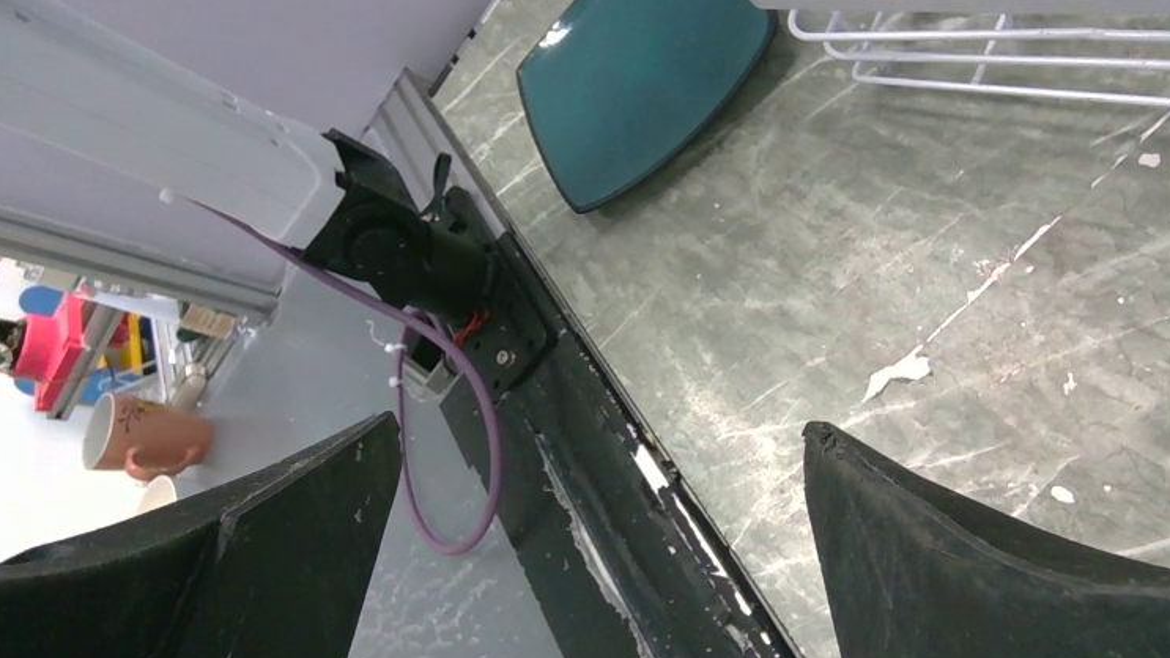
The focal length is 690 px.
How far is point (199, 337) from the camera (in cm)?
86.6
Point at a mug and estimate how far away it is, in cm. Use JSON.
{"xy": [150, 436], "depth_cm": 71.2}
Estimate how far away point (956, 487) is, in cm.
29.6
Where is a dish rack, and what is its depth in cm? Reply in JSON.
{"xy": [1071, 35], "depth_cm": 30.6}
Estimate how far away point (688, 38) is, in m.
0.43
